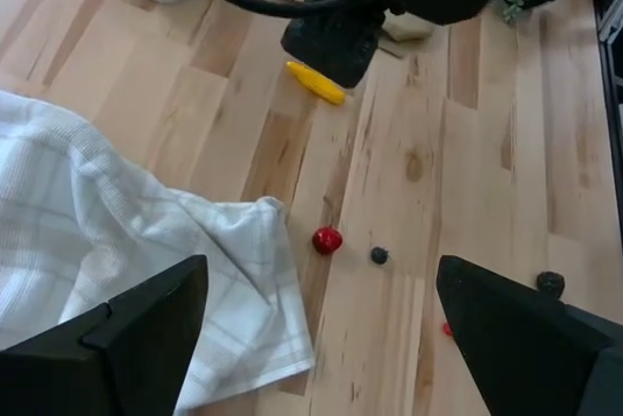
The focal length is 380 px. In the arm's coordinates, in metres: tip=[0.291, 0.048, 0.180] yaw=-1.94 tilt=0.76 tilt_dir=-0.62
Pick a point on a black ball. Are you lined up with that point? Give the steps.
Black ball: at (549, 281)
Going straight down, the gripper lands at: (256, 326)
Error right in the picture ≈ 0.274 m
Error up in the picture ≈ 0.046 m
Picture right, in the arm's axes = (cos(yaw), sin(yaw)) = (cos(-1.94), sin(-1.94)) = (-0.361, -0.933)
Picture up, in the arm's axes = (-sin(yaw), cos(yaw)) = (0.933, -0.361)
Move = error right * picture right + error up * picture up = 0.274 * (-0.361, -0.933) + 0.046 * (0.933, -0.361) = (-0.056, -0.272) m
Target = tip + move = (0.291, 0.048) + (-0.056, -0.272) = (0.235, -0.224) m
Distance to move = sqrt((-0.056)^2 + (-0.272)^2) = 0.278 m
Lined up (within 0.02 m)? 0.278 >= 0.02, so no
